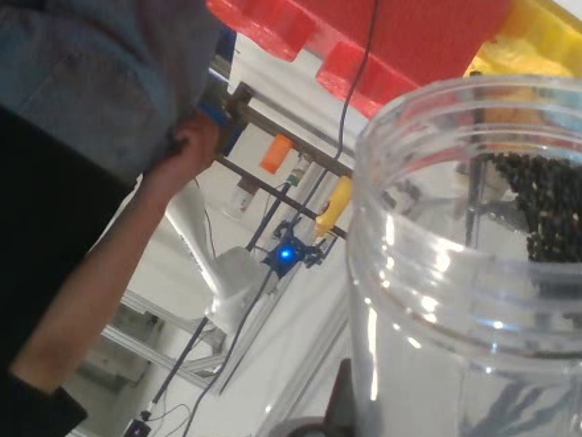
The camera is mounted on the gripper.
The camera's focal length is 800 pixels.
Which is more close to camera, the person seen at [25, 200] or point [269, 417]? The person seen at [25, 200]
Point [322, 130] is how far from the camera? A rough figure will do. Around 2051 mm
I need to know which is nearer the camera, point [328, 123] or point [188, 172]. Point [188, 172]
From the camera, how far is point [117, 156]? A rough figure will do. Around 1024 mm
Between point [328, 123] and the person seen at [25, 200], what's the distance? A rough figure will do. Around 1048 mm
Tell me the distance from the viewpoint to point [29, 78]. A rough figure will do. Around 959 mm
